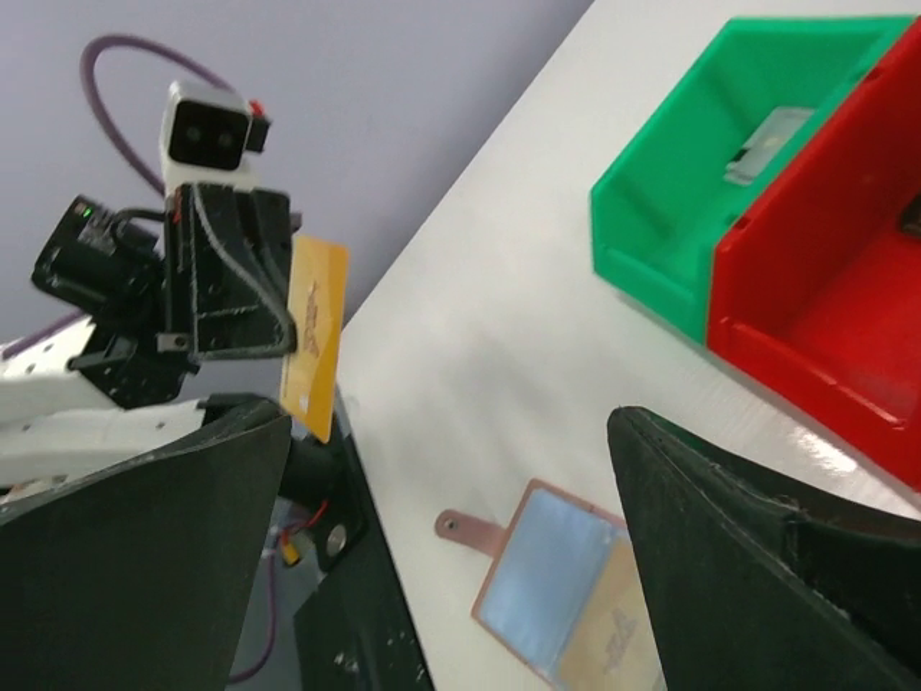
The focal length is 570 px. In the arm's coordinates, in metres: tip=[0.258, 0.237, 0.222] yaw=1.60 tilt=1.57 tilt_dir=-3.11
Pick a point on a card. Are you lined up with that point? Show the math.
Card: at (318, 259)
Where the gripper would land if it went straight down: (767, 588)
Gap right in the image: about -0.066 m
Gap up in the image: about 0.101 m
Image right, in the arm's axes = (cos(yaw), sin(yaw)) = (cos(1.60), sin(1.60)) = (-0.029, 1.000)
Image up, in the arm's axes = (-sin(yaw), cos(yaw)) = (-1.000, -0.029)
Move = gap right * image right + gap up * image up = -0.066 * (-0.029, 1.000) + 0.101 * (-1.000, -0.029) = (-0.099, -0.069) m
New position = tip + move = (0.258, 0.237) + (-0.099, -0.069) = (0.159, 0.168) m
Distance to move = sqrt((-0.099)^2 + (-0.069)^2) = 0.121 m
Lined up (within 0.02 m)? 0.121 >= 0.02, so no
